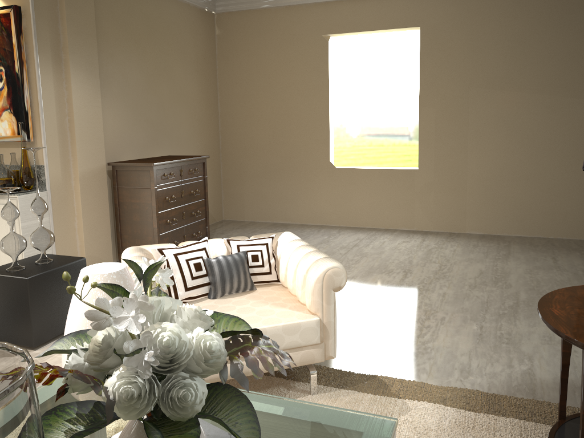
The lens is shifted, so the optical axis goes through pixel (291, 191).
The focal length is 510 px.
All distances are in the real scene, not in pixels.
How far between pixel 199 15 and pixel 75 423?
475cm

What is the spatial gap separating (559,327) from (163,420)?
1.09 m

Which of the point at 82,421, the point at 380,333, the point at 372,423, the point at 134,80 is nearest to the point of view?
the point at 82,421

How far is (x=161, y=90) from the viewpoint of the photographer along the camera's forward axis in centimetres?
459

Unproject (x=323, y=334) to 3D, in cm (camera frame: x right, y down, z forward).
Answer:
(12, 56, 198)

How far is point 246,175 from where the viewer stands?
5577 millimetres

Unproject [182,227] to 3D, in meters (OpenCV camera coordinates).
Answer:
(-0.91, 0.29, 4.18)

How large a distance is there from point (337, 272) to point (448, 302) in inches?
53.2

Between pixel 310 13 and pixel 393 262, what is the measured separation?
8.80 feet

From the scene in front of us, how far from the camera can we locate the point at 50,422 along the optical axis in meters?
1.00

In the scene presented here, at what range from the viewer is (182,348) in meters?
0.99

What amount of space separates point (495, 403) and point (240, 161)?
160 inches

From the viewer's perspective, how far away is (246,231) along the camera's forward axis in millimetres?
5100

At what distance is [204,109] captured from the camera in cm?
530

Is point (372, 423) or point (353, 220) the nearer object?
point (353, 220)

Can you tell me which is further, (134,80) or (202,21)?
(202,21)

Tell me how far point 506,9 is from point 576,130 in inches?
47.9

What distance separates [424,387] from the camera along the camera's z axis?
205 centimetres

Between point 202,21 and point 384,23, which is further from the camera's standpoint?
point 202,21

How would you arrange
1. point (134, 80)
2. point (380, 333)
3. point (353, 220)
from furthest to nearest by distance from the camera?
point (353, 220), point (134, 80), point (380, 333)

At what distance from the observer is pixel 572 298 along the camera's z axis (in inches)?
64.5

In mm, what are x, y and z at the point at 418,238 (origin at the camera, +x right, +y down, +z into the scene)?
(1174, 427, 4672)

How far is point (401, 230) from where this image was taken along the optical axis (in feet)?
16.5
